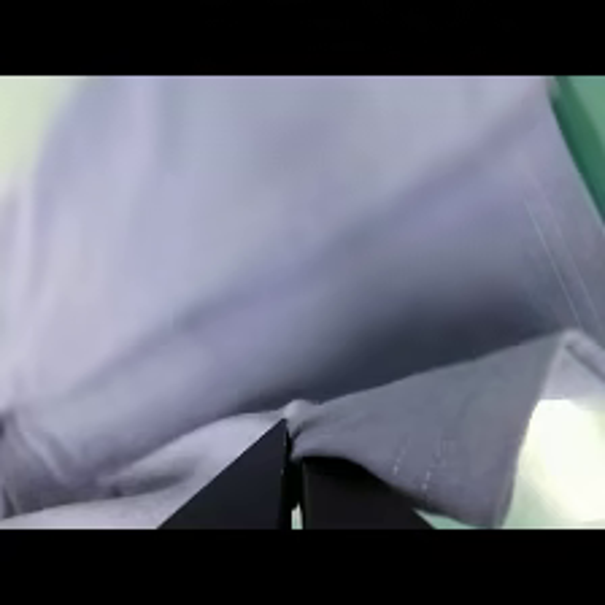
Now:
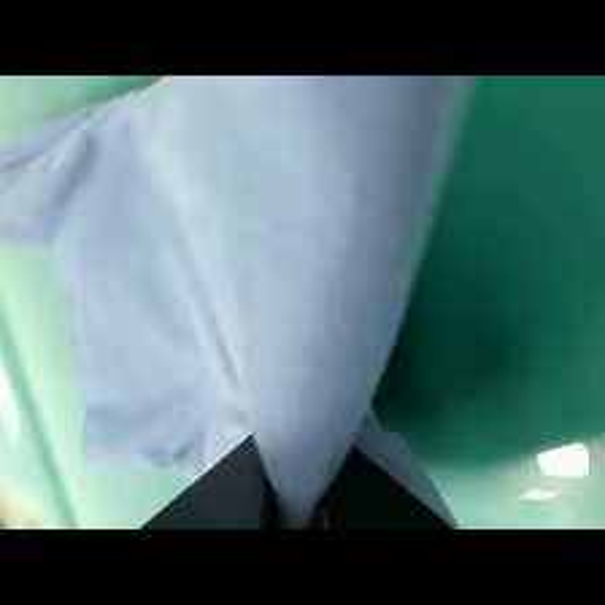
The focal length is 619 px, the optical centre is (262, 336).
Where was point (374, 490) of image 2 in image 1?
on the gripper
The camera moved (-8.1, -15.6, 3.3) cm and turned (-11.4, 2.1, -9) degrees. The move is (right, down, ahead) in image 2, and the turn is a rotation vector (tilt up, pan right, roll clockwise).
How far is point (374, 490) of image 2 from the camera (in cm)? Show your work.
Match in image 1: it moves with the camera, so can't triangulate
Depth by eye ≈ 14.3 cm
